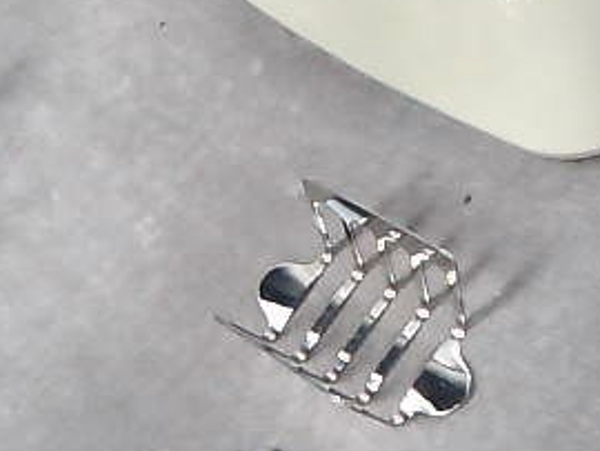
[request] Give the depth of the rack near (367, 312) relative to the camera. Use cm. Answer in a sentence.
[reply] It's 46.5 centimeters away.
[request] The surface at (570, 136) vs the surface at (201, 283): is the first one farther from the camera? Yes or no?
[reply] no
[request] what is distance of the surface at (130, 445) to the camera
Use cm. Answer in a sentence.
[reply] It's about 47.3 centimeters away.
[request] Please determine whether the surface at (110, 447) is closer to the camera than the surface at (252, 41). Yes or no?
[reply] yes
